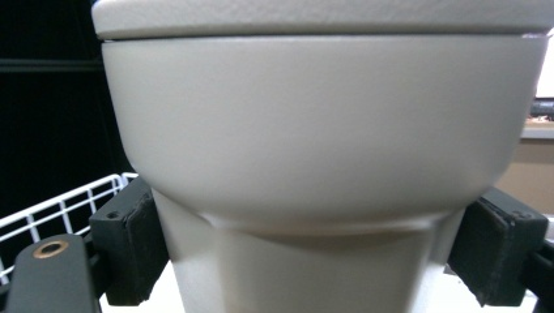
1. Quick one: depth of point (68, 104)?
1005 mm
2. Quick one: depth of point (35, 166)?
937 mm
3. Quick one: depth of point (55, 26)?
936 mm
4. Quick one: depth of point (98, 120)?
1115 mm
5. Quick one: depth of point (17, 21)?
848 mm
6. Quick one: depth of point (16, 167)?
889 mm
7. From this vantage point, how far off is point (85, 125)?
1069 mm
